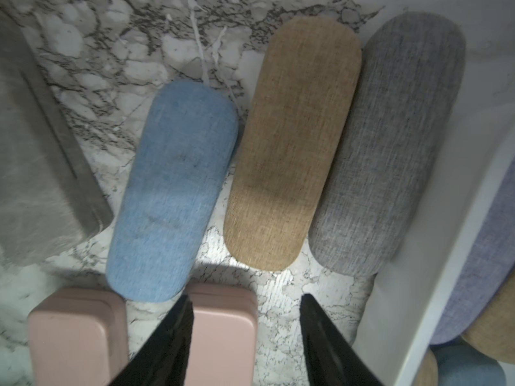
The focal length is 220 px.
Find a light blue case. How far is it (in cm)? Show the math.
Position in the image: (184, 151)
Opposite edges: (140, 301), (204, 86)
Size in pixels = √((204 − 140)² + (301 − 86)²) = 224 px
Real size ≈ 15.2 cm
Distance from the camera = focal length × real size / size in pixels = 220 × 15.2 / 224 = 14.9 cm
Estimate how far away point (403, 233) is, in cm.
14.4
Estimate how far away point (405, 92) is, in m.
0.131
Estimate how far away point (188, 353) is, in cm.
9.0
